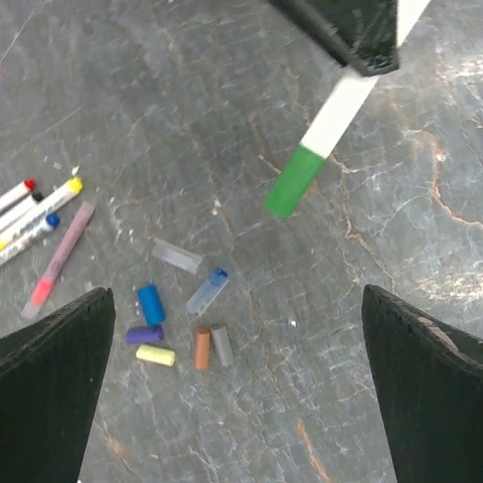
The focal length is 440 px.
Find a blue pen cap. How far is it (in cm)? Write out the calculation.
Position in the image: (148, 294)
Opposite edges: (144, 286), (158, 324)
Size in the image = sqrt((158 - 144)^2 + (324 - 286)^2) = 40 px
True size: about 3.2 cm
Distance from the camera = focal length * true size / size in the image = 440 * 3.2 / 40 = 35.2 cm
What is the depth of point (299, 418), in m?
0.346
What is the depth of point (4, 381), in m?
0.080
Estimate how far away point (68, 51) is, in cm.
35.9
